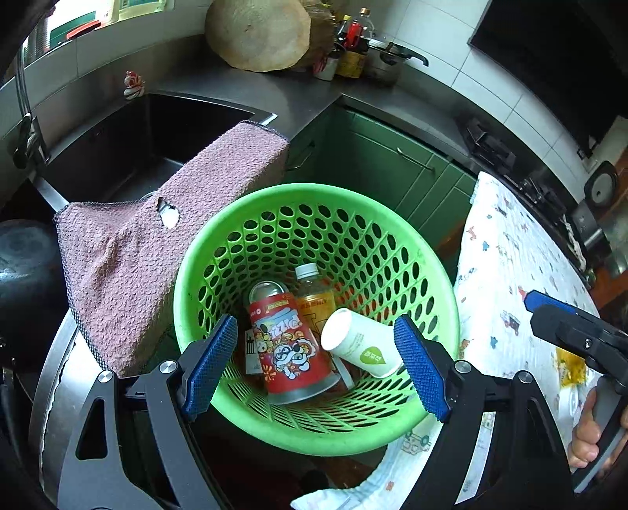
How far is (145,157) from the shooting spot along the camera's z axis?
19.25 inches

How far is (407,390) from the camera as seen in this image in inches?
7.86

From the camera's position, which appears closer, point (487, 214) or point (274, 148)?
point (274, 148)

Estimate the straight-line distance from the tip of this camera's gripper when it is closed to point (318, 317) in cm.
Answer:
17.3

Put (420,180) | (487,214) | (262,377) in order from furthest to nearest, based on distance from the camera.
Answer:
(420,180) → (487,214) → (262,377)

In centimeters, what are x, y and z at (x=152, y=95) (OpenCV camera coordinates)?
(-39.6, -38.0, 38.9)

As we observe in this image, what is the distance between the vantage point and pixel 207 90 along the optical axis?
1.404 ft

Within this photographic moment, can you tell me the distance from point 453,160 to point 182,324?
78.7 cm

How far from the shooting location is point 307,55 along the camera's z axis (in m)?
0.479

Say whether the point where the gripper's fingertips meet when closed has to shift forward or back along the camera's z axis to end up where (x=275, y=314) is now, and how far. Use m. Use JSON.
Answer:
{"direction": "forward", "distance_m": 0.120}

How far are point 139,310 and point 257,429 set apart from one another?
0.143 metres

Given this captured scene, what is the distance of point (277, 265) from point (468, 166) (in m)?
0.656

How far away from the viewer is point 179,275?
173 millimetres

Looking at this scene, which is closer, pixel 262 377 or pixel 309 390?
pixel 309 390

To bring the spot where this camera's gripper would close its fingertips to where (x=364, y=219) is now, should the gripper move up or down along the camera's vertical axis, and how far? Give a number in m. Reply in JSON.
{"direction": "up", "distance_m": 0.076}

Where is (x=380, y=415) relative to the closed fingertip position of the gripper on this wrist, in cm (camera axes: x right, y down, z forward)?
(5.8, 11.3, 4.8)

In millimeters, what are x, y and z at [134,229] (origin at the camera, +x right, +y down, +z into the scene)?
(-192, -25, 202)

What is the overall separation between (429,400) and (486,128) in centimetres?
130.2

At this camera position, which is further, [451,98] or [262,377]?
[451,98]

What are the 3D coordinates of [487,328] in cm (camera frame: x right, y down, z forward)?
(21.5, 9.5, 23.8)

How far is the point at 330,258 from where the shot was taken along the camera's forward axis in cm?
35.3

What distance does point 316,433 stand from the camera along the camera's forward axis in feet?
0.478

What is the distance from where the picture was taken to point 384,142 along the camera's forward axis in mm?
661

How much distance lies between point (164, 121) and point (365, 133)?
56.1cm

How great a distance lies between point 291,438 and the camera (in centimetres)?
13.0

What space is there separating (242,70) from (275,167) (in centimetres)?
49.5

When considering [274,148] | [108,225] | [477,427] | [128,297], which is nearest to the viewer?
[477,427]
